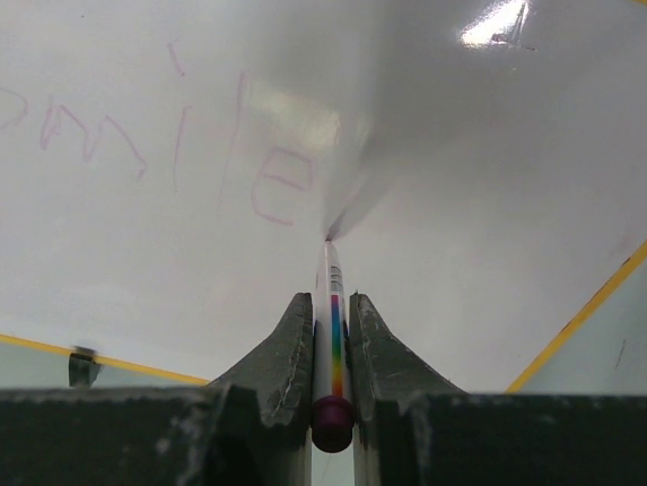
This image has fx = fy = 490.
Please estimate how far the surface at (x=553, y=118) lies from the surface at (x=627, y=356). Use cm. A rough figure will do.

Around 28 centimetres, point to point.

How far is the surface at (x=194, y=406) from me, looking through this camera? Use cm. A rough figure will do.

Roughly 4 centimetres from the viewpoint.

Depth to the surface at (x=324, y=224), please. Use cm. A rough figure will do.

Close to 22 centimetres.

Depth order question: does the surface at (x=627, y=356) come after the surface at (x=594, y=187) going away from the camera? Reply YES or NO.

YES

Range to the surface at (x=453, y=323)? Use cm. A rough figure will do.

It's about 26 centimetres away.

